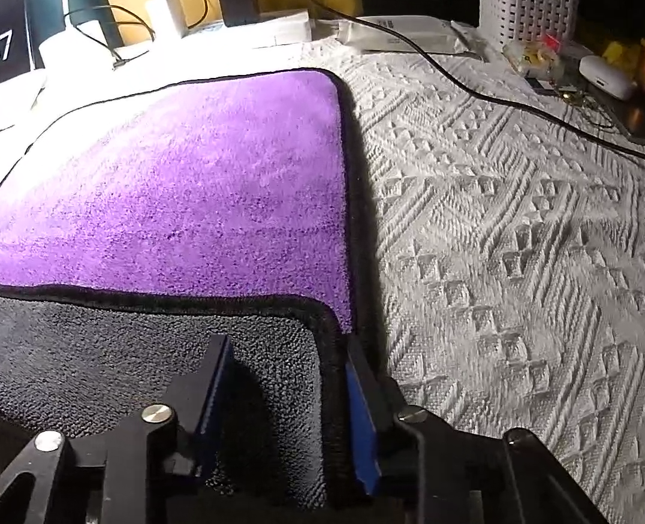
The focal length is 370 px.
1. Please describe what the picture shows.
A dark gripper is positioned over a purple and grey cloth with black edging, which lies on a white textured fabric with assorted items and cables in the background.
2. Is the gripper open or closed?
It is open.
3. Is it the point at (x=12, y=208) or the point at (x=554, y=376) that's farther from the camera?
Ranking the point at (x=12, y=208) and the point at (x=554, y=376) by depth, the farther comes out as the point at (x=12, y=208).
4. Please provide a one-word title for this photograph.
Cloth
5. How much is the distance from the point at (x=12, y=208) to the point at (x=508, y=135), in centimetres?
The estimated distance from the point at (x=508, y=135) to the point at (x=12, y=208) is 36.0 centimeters.
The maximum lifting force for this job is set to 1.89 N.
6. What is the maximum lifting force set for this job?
1.89 N
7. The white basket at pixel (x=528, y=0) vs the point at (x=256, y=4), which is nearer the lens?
Checking the white basket at pixel (x=528, y=0) against the point at (x=256, y=4), the one with less depth is the white basket at pixel (x=528, y=0).
